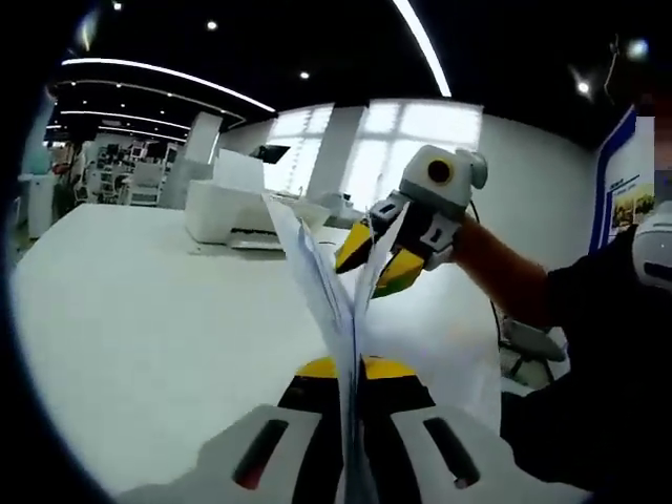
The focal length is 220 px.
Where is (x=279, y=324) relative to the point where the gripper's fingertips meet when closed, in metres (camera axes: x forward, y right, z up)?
(0.142, -0.090, -0.044)

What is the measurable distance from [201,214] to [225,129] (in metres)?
6.90

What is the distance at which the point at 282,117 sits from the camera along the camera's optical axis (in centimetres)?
389.9

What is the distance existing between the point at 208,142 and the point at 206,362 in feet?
19.02

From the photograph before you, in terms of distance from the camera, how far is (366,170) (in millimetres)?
2893

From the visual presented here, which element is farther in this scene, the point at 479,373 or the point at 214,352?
the point at 479,373

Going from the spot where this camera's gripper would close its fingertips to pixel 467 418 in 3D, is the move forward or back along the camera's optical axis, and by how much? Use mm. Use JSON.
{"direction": "back", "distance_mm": 78}

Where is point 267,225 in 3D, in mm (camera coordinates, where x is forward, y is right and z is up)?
(626, -251, 79)

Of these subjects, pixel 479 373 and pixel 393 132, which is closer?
pixel 479 373

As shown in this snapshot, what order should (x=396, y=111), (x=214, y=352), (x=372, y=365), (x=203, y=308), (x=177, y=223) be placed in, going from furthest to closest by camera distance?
(x=396, y=111) > (x=177, y=223) > (x=203, y=308) > (x=214, y=352) > (x=372, y=365)

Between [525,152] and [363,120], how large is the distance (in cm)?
229.8

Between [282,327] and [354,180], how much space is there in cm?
295.1

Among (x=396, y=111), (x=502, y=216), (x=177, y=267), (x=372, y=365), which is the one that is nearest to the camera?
(x=372, y=365)

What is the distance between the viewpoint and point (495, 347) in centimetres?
33.1

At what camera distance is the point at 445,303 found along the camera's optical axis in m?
0.54

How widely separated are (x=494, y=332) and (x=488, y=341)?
0.08m

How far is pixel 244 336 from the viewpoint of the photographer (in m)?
0.22

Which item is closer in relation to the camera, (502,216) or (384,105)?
(502,216)

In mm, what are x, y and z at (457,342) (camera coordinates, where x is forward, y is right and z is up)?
(329, 183, -158)

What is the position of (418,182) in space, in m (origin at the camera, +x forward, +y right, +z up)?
(0.208, 0.067, 0.070)

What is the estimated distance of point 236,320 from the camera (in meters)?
0.24

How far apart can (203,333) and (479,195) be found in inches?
102.49

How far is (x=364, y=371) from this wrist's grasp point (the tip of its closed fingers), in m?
0.04

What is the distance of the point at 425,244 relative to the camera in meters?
0.19

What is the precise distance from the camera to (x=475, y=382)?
22.0 cm

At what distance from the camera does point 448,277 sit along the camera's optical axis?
36.78 inches

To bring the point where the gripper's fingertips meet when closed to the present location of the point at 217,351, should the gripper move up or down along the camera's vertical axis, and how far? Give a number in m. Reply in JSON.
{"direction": "down", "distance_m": 0.049}
